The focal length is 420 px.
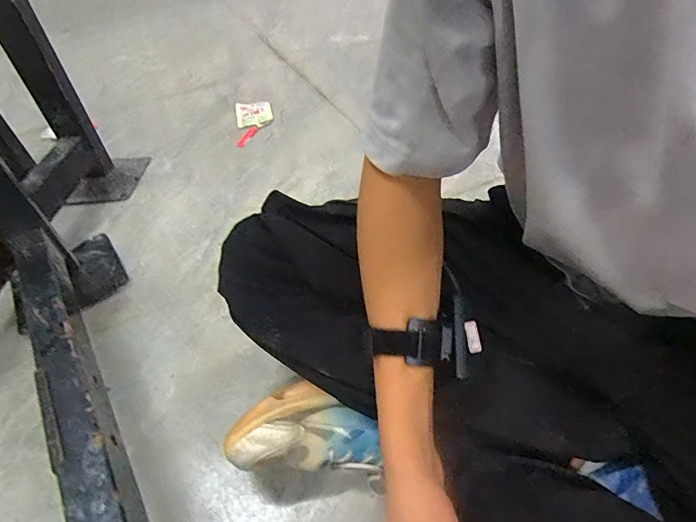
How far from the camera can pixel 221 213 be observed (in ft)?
2.58

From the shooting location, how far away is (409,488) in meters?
0.29

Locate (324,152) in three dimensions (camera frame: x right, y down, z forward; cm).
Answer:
(-5.2, -23.5, 90.3)

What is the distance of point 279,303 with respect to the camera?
1.350 ft

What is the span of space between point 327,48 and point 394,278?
130.8cm

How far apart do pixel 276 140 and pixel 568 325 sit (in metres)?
0.75

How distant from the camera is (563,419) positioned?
0.38 m

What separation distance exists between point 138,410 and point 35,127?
3.303ft

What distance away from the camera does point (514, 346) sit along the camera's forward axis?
44.1 centimetres

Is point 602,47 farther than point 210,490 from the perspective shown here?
No

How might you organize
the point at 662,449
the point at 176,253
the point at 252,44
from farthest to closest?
1. the point at 252,44
2. the point at 176,253
3. the point at 662,449

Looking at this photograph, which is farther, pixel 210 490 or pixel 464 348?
pixel 210 490

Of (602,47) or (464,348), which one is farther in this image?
(464,348)

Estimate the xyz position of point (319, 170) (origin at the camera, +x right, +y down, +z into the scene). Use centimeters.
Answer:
(-5.9, -18.6, 85.8)

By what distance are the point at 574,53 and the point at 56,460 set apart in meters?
0.48

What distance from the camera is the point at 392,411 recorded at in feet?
0.99

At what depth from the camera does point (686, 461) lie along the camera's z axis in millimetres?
323

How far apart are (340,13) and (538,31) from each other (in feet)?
5.45

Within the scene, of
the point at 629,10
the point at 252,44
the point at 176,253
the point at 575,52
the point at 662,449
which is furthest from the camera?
the point at 252,44

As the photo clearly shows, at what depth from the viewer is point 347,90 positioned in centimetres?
113.4

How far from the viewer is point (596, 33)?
0.651ft

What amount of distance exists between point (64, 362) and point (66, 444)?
0.10m

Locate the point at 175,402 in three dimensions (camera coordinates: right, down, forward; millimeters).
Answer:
(-219, 179, 526)
